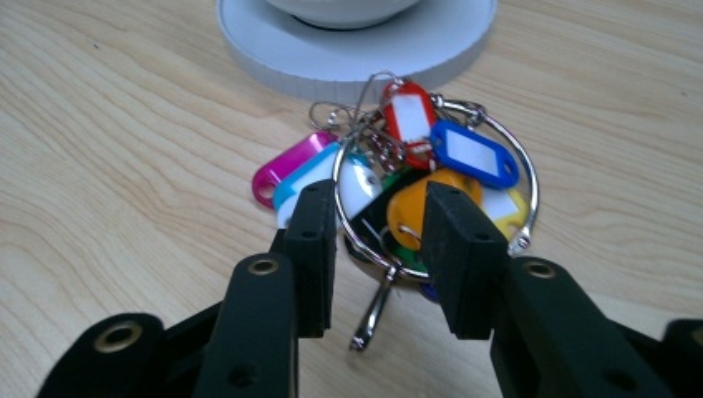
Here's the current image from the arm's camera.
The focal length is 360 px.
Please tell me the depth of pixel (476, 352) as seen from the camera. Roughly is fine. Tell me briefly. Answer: The depth of pixel (476, 352) is 5 inches.
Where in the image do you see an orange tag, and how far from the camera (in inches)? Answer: (407, 209), 5 inches
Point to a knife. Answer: This image doesn't seem to have a knife in it.
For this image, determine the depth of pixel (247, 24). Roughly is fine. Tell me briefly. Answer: The distance between the lens and pixel (247, 24) is 8 inches.
